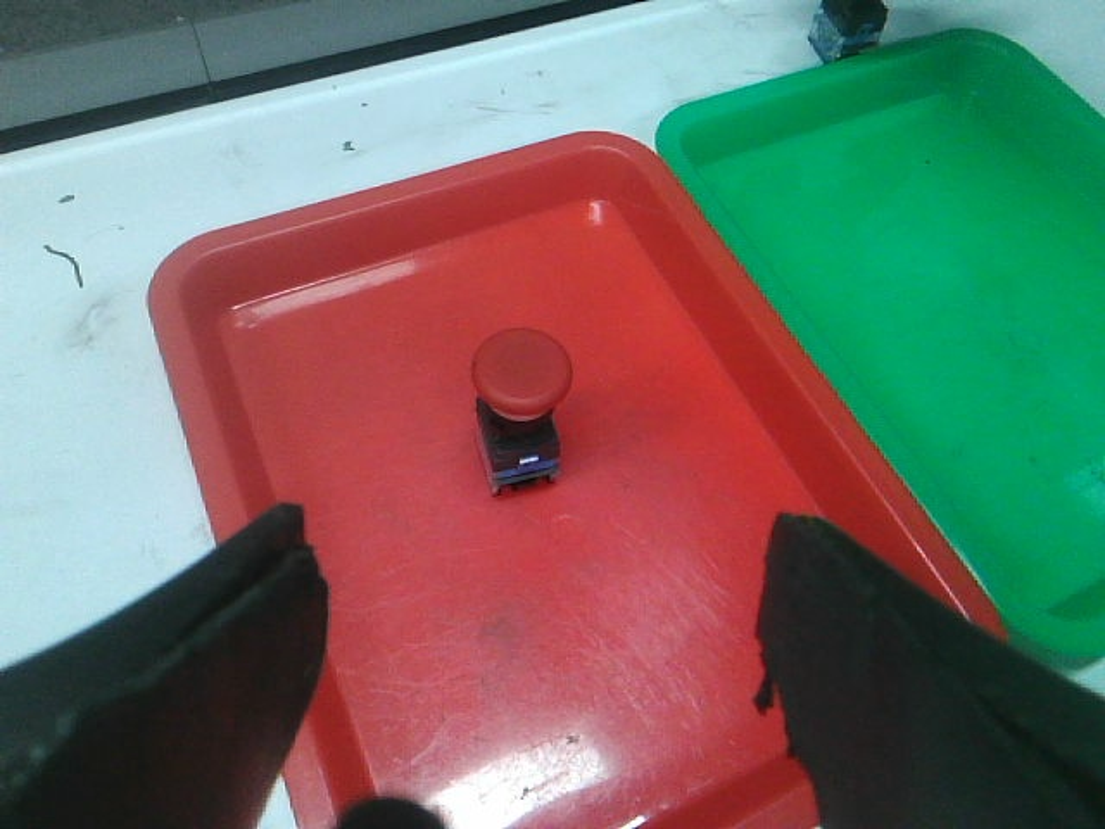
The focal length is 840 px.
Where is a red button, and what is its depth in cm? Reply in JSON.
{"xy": [520, 367], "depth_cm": 31.6}
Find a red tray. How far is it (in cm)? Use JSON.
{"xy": [543, 664], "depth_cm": 33.0}
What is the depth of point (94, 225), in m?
0.44
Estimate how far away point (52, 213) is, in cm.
44.2
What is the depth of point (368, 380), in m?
0.40
